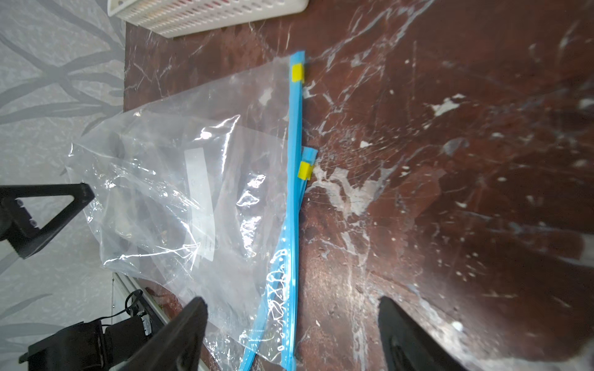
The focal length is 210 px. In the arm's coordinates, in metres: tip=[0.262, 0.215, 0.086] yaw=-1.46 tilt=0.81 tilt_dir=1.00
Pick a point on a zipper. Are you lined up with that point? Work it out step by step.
Zipper: at (296, 192)
Spot straight below the gripper: (359, 260)
Offset right in the image: about -0.054 m
Offset up in the image: about 0.047 m
Image right, in the arm's axes = (cos(yaw), sin(yaw)) = (cos(-1.46), sin(-1.46)) = (0.111, -0.994)
Image up, in the arm's axes = (-sin(yaw), cos(yaw)) = (0.994, 0.111)
Move = offset right * image right + offset up * image up = -0.054 * (0.111, -0.994) + 0.047 * (0.994, 0.111) = (0.041, 0.059) m
Goal = tip + move = (0.262, 0.215) + (0.041, 0.059) = (0.303, 0.274) m
Distance to move = sqrt(0.041^2 + 0.059^2) = 0.072 m
Lined up (within 0.02 m)? 0.072 >= 0.02, so no
